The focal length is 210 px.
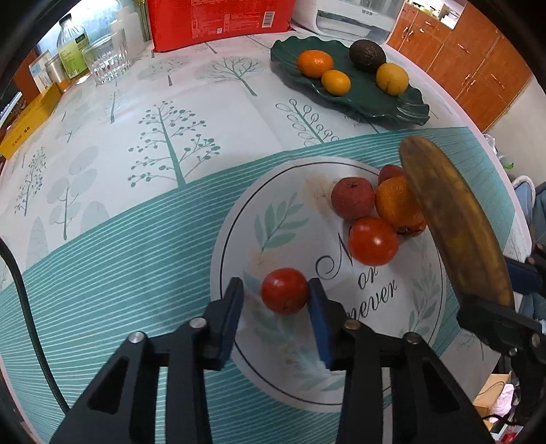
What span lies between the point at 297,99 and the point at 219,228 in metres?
0.166

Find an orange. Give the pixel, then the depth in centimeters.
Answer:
(396,205), 11.3 centimeters

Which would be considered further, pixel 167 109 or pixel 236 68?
pixel 236 68

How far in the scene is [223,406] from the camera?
0.324 feet

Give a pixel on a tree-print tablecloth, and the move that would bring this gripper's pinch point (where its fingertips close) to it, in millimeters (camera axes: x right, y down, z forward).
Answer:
[164,143], offset (-96, -113, 29)

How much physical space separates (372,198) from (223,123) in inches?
5.71

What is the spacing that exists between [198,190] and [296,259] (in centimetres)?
8.7

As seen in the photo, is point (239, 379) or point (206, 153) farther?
point (206, 153)

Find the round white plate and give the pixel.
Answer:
[427, 338]

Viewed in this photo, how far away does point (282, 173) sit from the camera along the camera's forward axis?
0.523 feet

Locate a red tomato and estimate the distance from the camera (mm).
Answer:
(285, 295), 107 mm

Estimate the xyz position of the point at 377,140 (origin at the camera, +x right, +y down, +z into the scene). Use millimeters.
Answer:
(114, -97, 190)

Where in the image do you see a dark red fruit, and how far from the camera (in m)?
(353, 200), 0.129 m

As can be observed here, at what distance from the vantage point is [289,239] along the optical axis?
0.142 m

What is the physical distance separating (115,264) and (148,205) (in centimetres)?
5.2

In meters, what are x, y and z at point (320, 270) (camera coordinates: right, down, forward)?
(0.033, 0.026, 0.137)

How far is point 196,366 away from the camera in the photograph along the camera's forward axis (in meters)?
0.055

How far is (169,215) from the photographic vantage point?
13.9 cm

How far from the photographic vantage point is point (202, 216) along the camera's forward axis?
0.141 m

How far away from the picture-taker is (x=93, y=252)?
0.121 meters

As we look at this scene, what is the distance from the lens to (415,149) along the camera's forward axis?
8.2cm
